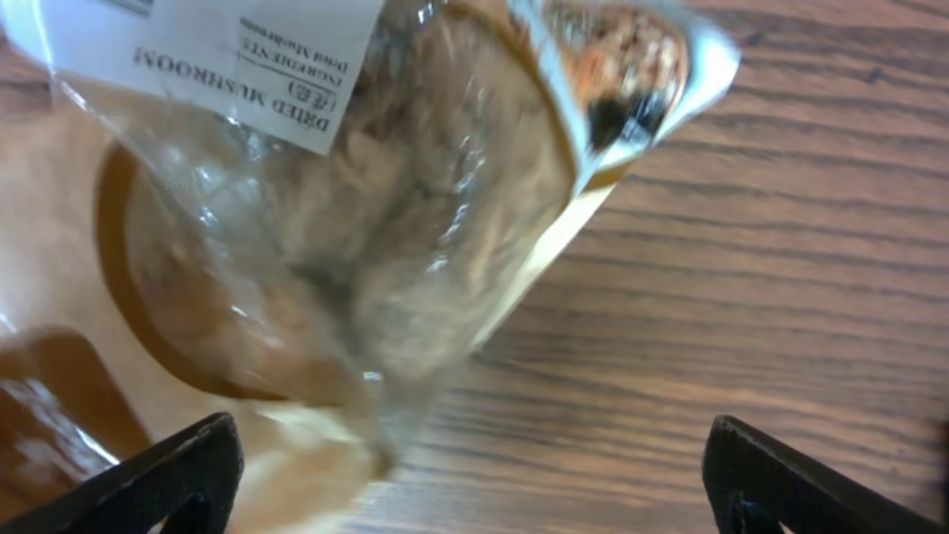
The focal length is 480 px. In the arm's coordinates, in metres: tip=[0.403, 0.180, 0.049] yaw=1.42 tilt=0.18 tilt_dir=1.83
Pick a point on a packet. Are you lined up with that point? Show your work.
Packet: pixel (383, 155)
Going straight down, the gripper lands at: (441, 321)
Offset right in the image ≈ -0.014 m
Offset up in the image ≈ 0.048 m
Image right, in the arm's axes = (cos(yaw), sin(yaw)) = (cos(1.42), sin(1.42)) = (0.150, 0.989)
Image up, in the arm's axes = (-sin(yaw), cos(yaw)) = (-0.989, 0.150)
Move = offset right × image right + offset up × image up = -0.014 × (0.150, 0.989) + 0.048 × (-0.989, 0.150) = (-0.050, -0.007) m
New position = tip + move = (0.403, 0.180) + (-0.050, -0.007) = (0.353, 0.173) m
Distance to move = √((-0.050)² + (-0.007)²) = 0.050 m
Lined up (within 0.02 m)? 0.050 ≥ 0.02, so no
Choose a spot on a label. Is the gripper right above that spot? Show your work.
Label: pixel (255, 60)
Going straight down, the gripper lands at: (441, 321)
Offset right in the image ≈ -0.042 m
Offset up in the image ≈ 0.071 m
Image right, in the arm's axes = (cos(yaw), sin(yaw)) = (cos(1.42), sin(1.42)) = (0.150, 0.989)
Image up, in the arm's axes = (-sin(yaw), cos(yaw)) = (-0.989, 0.150)
Move = offset right × image right + offset up × image up = -0.042 × (0.150, 0.989) + 0.071 × (-0.989, 0.150) = (-0.077, -0.031) m
New position = tip + move = (0.403, 0.180) + (-0.077, -0.031) = (0.326, 0.149) m
Distance to move = √((-0.077)² + (-0.031)²) = 0.083 m
Lined up (within 0.02 m)? 0.083 ≥ 0.02, so no
